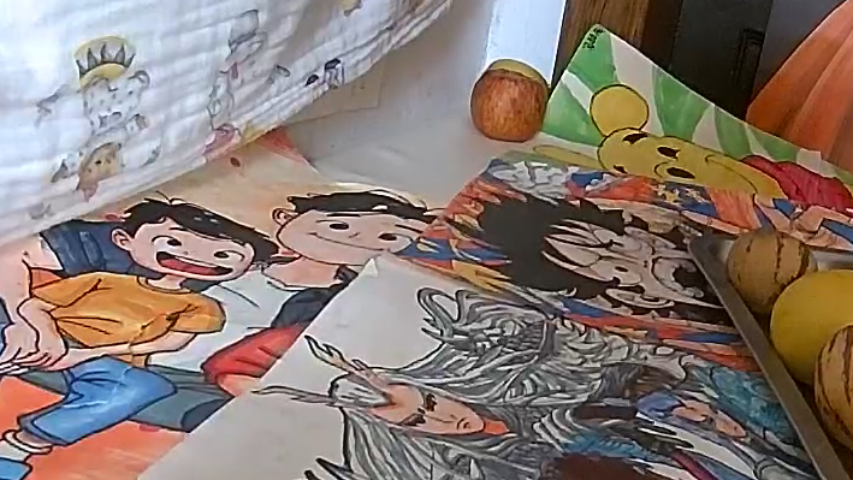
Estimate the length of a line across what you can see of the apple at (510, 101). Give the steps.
Physical span ~ 6.1 cm
Edge pixels: (471, 92), (545, 109)
Span in pixels = sqrt((545 - 471)**2 + (109 - 92)**2) = 76 px
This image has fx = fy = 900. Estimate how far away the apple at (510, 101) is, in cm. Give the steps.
Distance from the camera = focal length * physical span / span in pixels = 900 * 6.1 / 76 = 72.2 cm
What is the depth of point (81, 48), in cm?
29.8
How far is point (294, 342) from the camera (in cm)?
32.6
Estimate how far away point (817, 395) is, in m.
0.34
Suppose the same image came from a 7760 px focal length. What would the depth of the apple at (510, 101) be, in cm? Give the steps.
Distance from the camera = focal length * physical span / span in pixels = 7760 * 6.1 / 76 = 622.8 cm
